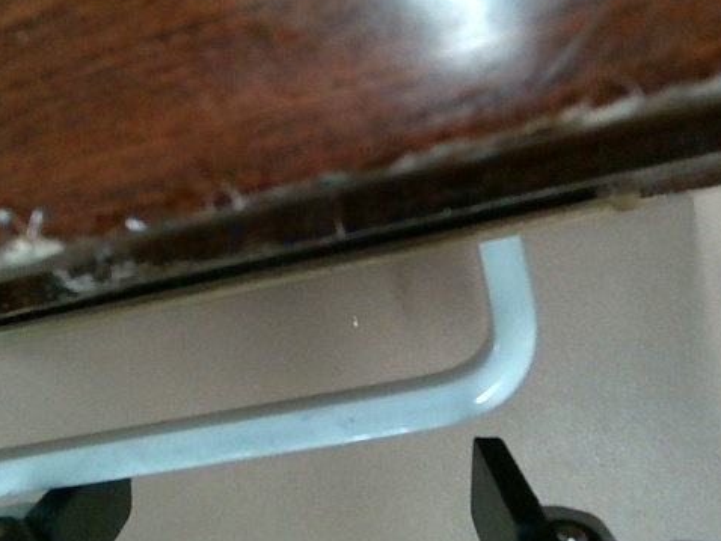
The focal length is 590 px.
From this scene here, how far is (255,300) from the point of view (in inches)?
10.51

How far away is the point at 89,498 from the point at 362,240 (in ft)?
0.35

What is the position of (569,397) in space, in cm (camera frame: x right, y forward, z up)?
(8.7, 24.8, -5.2)

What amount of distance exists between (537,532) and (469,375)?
0.117ft

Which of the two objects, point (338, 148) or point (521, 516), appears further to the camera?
point (521, 516)

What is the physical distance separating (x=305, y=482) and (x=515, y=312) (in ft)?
0.63

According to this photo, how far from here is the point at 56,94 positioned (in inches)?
2.02

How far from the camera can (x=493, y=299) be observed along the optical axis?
0.334 ft

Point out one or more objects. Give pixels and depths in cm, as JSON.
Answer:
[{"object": "white bar handle", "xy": [227, 430], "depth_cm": 10.8}]

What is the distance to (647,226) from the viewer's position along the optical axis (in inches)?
9.60

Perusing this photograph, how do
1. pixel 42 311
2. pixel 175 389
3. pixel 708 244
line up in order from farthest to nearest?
pixel 175 389
pixel 708 244
pixel 42 311

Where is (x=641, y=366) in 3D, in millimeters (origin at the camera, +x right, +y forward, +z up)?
(115, 244, -39)

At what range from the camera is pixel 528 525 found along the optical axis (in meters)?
0.12

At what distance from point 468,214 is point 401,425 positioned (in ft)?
0.17

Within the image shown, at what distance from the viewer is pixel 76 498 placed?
0.12 metres

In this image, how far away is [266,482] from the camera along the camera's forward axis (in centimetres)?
26.6

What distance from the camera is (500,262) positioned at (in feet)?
0.33

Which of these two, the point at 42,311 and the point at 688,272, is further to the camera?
the point at 688,272
